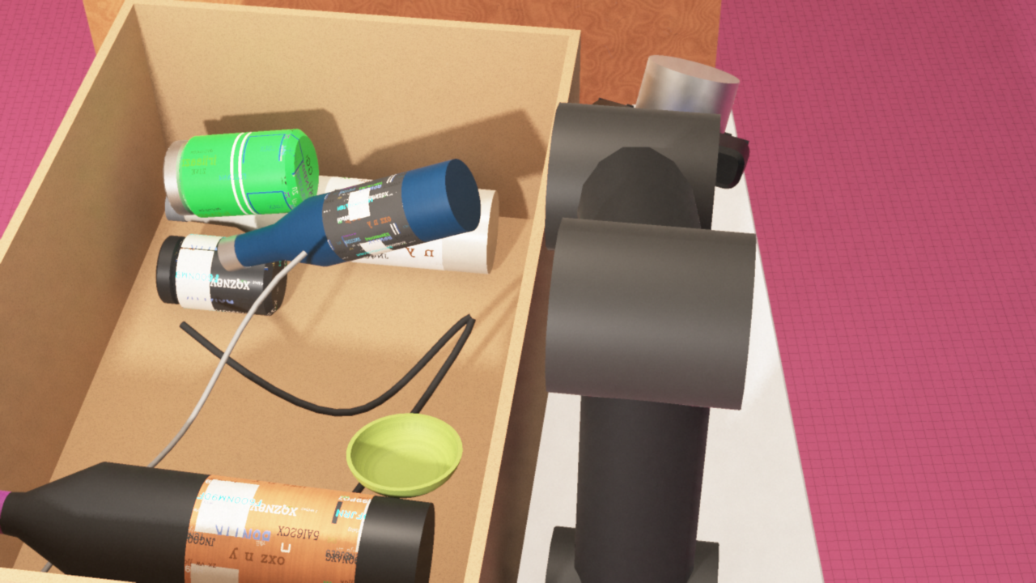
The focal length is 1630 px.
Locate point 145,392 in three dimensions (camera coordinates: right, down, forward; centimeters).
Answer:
(-31.9, 8.6, 139.2)

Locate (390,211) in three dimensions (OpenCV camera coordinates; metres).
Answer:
(-0.102, -0.064, 1.299)

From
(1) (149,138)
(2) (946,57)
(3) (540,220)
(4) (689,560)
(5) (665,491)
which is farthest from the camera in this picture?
(2) (946,57)

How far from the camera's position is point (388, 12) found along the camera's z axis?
5.812 ft

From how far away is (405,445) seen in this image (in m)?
1.18

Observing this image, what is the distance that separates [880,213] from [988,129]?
276mm

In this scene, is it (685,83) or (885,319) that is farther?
(885,319)

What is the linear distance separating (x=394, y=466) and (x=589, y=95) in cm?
80.1

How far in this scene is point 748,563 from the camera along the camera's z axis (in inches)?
49.84

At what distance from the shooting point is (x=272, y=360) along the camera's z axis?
4.646 feet

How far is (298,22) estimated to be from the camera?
140.9 cm

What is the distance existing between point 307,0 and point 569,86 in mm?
524

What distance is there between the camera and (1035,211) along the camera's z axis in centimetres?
243.6

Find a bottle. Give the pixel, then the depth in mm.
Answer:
(365, 219), 1309 mm

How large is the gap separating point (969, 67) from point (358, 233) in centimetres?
165.2

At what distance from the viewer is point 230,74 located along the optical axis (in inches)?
57.52

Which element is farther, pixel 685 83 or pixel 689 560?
pixel 685 83

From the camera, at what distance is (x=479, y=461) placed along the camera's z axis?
1.34 meters
